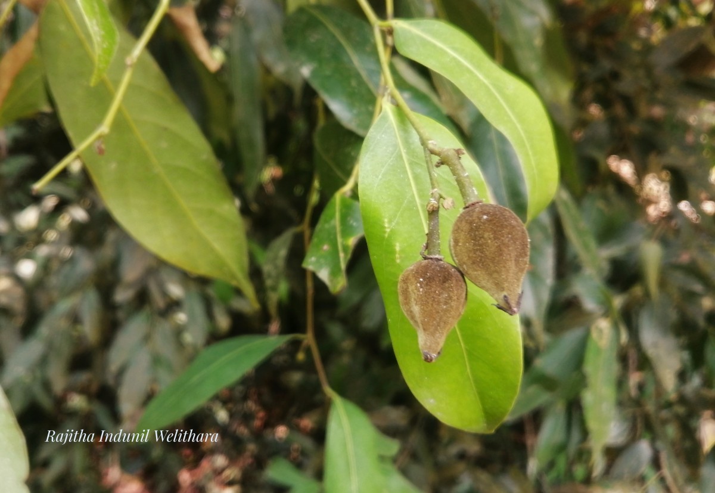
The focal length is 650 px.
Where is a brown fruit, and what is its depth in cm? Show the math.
Location: (492, 251)
Edges: (473, 204), (516, 313)
Apparent span = √((516 − 473)² + (313 − 204)²) = 117 px
Actual span ≈ 3.4 cm
Depth = focal length × actual span ÷ apparent span = 650 × 3.4 ÷ 117 = 18.9 cm
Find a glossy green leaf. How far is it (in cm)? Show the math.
Location: (397, 247)
Edges: (379, 116), (485, 431)
Apparent span = √((485 − 379)² + (431 − 116)²) = 332 px
Actual span ≈ 11.1 cm
Depth = focal length × actual span ÷ apparent span = 650 × 11.1 ÷ 332 = 21.7 cm
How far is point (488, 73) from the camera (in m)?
0.238
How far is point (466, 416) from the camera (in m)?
0.217
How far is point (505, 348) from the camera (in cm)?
20.9
